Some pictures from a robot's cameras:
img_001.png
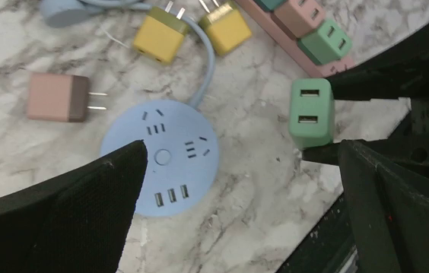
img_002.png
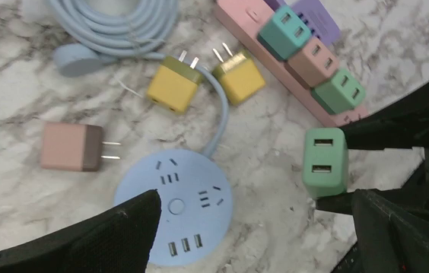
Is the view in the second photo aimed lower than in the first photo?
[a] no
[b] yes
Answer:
a
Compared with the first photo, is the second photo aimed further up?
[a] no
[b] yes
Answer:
b
